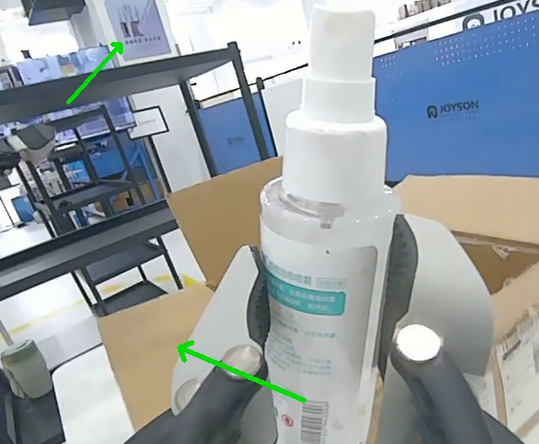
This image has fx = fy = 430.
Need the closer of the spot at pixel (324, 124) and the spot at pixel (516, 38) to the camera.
The spot at pixel (324, 124), by the look of it.
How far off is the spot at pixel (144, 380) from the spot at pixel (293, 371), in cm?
Around 25.5 centimetres, point to point.
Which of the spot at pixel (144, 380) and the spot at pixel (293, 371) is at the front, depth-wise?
That would be the spot at pixel (293, 371).
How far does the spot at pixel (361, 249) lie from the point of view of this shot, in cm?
Looks like 10.8 centimetres.
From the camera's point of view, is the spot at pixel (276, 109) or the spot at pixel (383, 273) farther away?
The spot at pixel (276, 109) is further.
